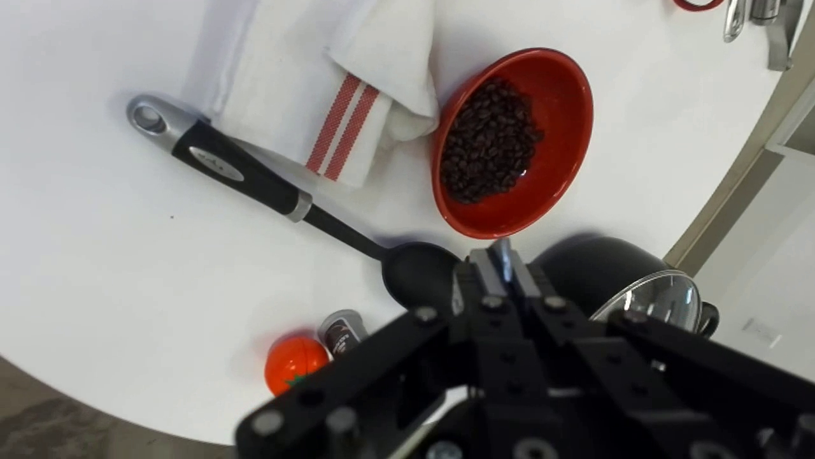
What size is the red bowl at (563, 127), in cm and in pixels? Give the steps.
Physical size ~ 16.1 cm
Edge pixels: (477, 238), (543, 48)
Size in the image = sqrt((543 - 477)**2 + (238 - 48)**2) = 201 px
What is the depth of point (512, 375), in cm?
9.2
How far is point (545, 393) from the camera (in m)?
0.088
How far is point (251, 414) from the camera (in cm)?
8.7
